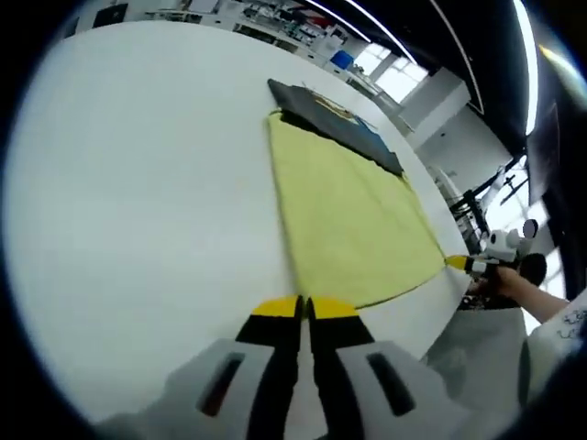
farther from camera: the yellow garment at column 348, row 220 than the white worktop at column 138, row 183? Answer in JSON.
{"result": true}
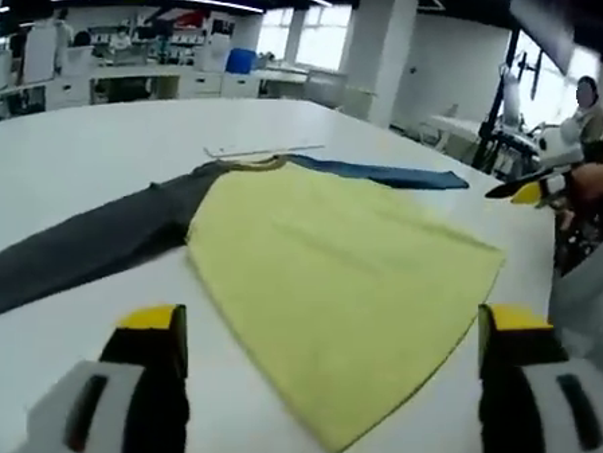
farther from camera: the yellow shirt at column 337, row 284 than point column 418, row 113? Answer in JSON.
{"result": false}
